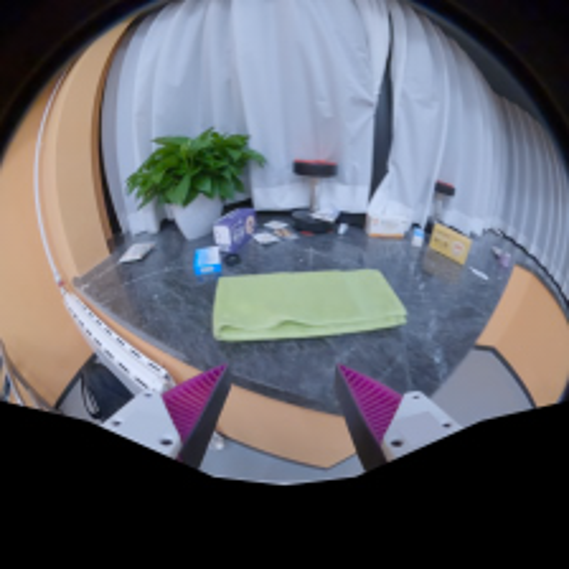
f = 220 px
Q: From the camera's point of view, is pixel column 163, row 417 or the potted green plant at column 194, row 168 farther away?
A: potted green plant at column 194, row 168
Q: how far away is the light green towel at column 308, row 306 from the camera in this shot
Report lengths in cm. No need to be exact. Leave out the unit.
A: 44
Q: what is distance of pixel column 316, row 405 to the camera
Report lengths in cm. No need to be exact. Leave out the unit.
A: 30
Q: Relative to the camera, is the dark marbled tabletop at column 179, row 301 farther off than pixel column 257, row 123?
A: no
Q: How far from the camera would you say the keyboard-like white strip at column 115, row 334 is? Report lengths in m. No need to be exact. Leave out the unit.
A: 0.52
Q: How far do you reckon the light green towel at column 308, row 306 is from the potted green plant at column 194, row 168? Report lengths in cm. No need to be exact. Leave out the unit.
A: 50
